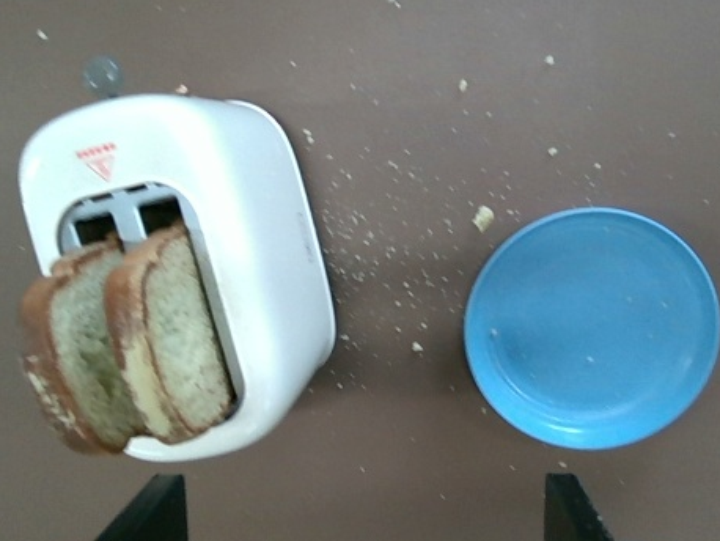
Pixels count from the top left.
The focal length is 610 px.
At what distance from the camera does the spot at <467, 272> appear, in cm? Close to 49.7 cm.
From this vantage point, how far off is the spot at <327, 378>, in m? Estimated at 0.535 m.
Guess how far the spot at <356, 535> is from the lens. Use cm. 56.4 cm or so.
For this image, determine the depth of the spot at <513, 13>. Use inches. It's about 17.7 in away.
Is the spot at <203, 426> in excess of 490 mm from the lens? no
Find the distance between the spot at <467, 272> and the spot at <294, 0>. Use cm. Roughly 25.5 cm in a straight line.
